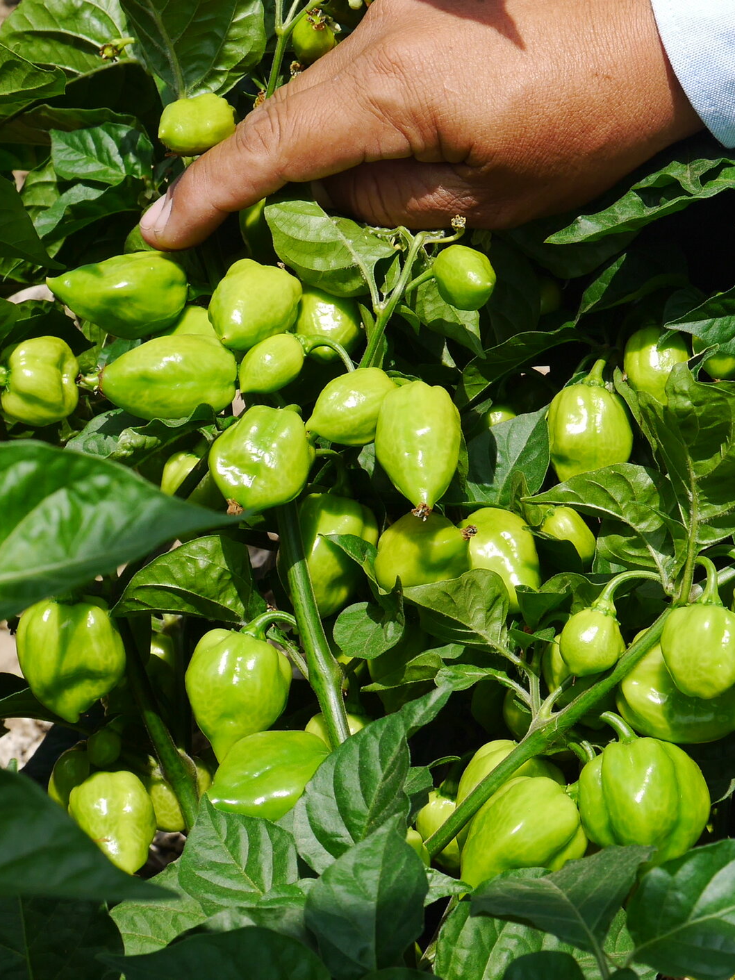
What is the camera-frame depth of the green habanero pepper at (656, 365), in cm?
104.5
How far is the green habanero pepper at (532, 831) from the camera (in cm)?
95.5
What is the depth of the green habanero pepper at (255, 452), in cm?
98.1
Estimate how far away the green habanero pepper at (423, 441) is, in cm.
97.8
